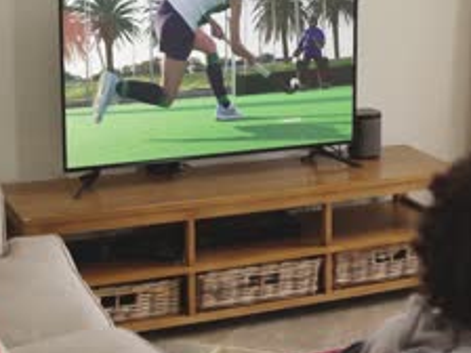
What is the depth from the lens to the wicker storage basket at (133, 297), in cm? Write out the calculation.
Opposite edges: (100, 303), (182, 292)
True span across the line of sight ≈ 28.0 cm
Span in pixels = sqrt((182 - 100)^2 + (303 - 292)^2) = 83 px
Focal length ≈ 1280 px
Distance = focal length * true span / span in pixels = 1280 * 28.0 / 83 = 431.8 cm
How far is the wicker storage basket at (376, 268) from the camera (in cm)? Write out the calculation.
Opposite edges: (334, 271), (418, 259)
True span across the line of sight ≈ 31.5 cm
Span in pixels = sqrt((418 - 334)^2 + (271 - 259)^2) = 85 px
Distance = focal length * true span / span in pixels = 1280 * 31.5 / 85 = 474.4 cm
